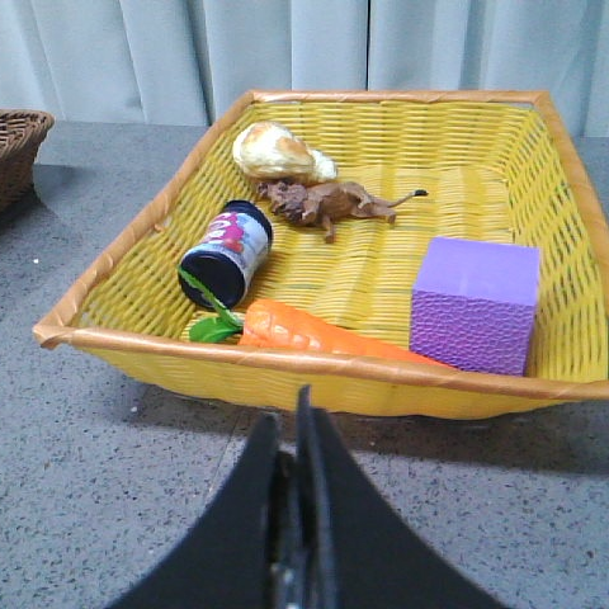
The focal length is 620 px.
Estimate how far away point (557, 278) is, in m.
0.38
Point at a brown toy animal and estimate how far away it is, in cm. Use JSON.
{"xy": [306, 206], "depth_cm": 49.4}
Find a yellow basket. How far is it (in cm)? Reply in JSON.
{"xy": [492, 155], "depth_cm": 57.9}
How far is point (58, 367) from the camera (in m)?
0.40
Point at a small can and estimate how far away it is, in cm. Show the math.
Pixel: (236, 244)
Opposite edges: (208, 229), (256, 268)
Span in pixels = sqrt((256 - 208)^2 + (268 - 229)^2) = 62 px
Real span: about 4.3 cm
Depth = focal length * real span / span in pixels = 620 * 4.3 / 62 = 43.0 cm
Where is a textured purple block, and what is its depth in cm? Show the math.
Pixel: (476, 288)
Opposite edges: (413, 299), (535, 312)
Span in pixels = sqrt((535 - 413)^2 + (312 - 299)^2) = 123 px
Real span: about 5.9 cm
Depth = focal length * real span / span in pixels = 620 * 5.9 / 123 = 29.7 cm
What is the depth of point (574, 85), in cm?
67.2
